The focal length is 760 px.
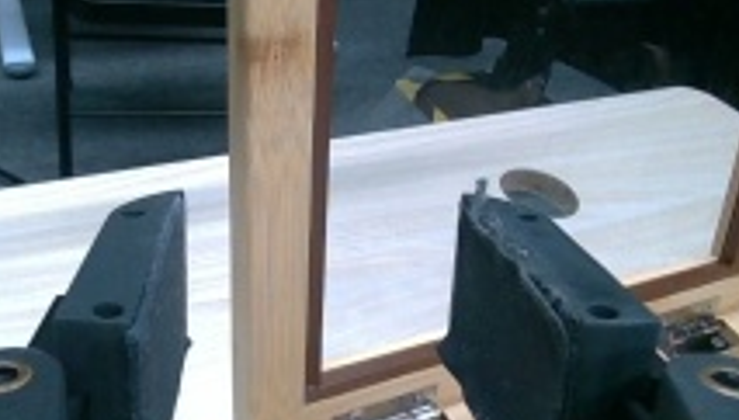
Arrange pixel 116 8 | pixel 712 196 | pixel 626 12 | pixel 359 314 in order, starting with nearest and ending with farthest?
pixel 359 314 → pixel 626 12 → pixel 712 196 → pixel 116 8

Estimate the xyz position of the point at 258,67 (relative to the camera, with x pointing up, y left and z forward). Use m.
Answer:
(0.033, 0.026, 0.174)

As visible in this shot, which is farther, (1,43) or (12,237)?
(1,43)

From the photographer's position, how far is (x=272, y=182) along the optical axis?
187 millimetres

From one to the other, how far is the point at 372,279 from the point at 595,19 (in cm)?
10.4

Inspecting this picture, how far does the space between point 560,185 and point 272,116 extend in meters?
0.118

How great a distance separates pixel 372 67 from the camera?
0.197m

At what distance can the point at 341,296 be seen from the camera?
0.721 feet

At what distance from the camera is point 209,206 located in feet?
1.361

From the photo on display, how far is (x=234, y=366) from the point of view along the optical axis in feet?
0.691

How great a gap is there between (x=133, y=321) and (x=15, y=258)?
1.035 ft

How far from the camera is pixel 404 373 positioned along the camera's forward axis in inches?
9.34

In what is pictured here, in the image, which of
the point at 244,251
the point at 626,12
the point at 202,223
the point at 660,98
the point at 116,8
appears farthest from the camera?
the point at 116,8

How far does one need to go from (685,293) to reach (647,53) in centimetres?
9.7

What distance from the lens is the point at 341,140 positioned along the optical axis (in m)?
0.200

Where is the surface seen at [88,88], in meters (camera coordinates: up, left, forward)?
(0.269, 0.622, 1.600)

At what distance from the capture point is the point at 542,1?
0.225m

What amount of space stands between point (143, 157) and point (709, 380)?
146.9 centimetres

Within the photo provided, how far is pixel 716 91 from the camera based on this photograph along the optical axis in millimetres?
283

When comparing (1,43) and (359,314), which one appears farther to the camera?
(1,43)

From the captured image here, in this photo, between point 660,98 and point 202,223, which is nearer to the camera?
point 660,98

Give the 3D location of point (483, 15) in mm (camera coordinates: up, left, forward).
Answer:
(53, -30, 214)
